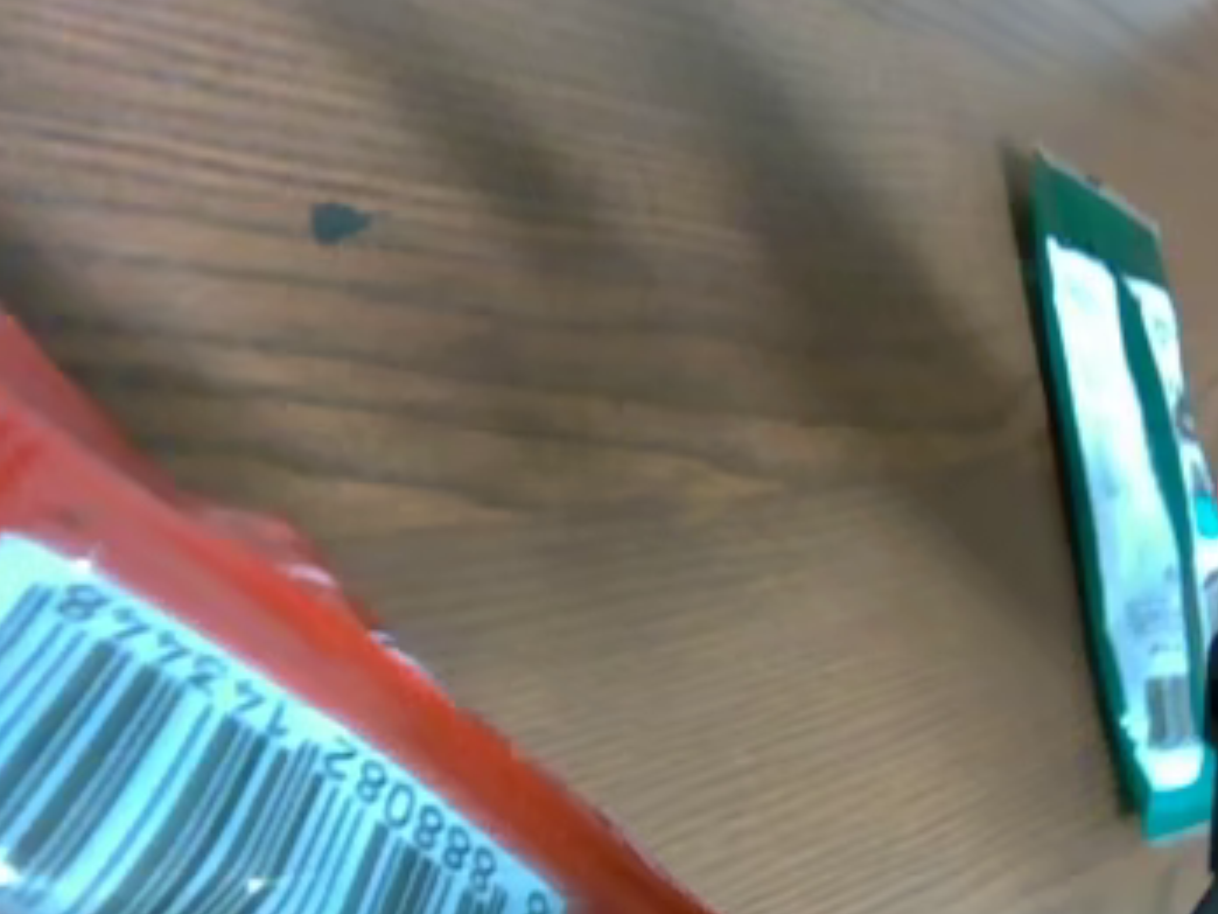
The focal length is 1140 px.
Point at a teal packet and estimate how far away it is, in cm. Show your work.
Pixel: (1160, 572)
Edges: (1093, 182), (1201, 828)
Size in the image = sqrt((1201 - 1093)^2 + (828 - 182)^2) = 655 px
Physical size: about 30.2 cm
Distance from the camera = focal length * physical size / size in the image = 1140 * 30.2 / 655 = 52.6 cm
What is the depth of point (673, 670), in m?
0.323
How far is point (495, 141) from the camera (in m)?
0.318
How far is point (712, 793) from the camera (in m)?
0.325
